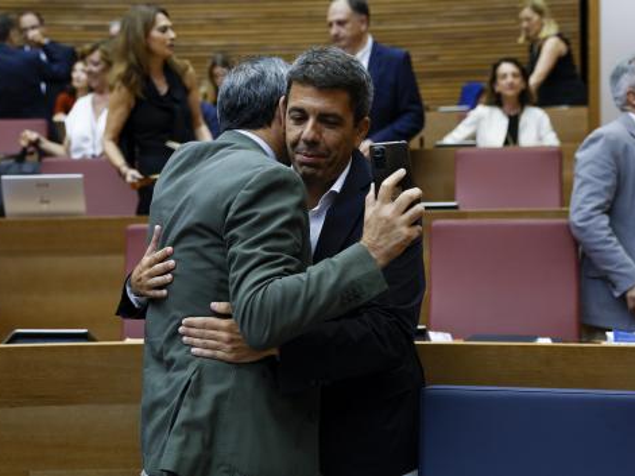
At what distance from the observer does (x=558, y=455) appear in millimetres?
1973

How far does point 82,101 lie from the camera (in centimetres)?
624

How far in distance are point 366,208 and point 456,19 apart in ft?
26.3

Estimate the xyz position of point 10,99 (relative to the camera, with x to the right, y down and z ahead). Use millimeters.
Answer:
(-1833, -828, 7190)

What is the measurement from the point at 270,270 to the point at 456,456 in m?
0.58

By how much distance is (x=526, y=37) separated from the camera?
7569 mm

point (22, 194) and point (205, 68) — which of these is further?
point (205, 68)

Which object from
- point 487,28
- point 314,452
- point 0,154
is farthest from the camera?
point 487,28

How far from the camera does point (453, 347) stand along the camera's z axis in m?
2.31

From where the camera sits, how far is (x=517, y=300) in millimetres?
3614

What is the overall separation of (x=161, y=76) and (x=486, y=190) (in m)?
1.44

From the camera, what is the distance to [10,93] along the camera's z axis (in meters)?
7.18

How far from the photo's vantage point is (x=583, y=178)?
3471mm

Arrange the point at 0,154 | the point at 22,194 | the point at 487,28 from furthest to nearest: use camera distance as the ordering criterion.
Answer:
the point at 487,28, the point at 0,154, the point at 22,194

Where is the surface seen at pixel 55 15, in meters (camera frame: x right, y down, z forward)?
(-2.10, -1.79, 9.68)

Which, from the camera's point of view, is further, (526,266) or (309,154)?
(526,266)

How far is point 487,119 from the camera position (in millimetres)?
6016

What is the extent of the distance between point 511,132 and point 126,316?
161 inches

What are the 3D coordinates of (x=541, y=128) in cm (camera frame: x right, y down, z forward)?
(110, -54, 592)

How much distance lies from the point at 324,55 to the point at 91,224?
8.18 ft

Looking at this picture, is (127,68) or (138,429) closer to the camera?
(138,429)

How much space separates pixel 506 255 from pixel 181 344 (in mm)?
2010

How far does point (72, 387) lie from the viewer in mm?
2468
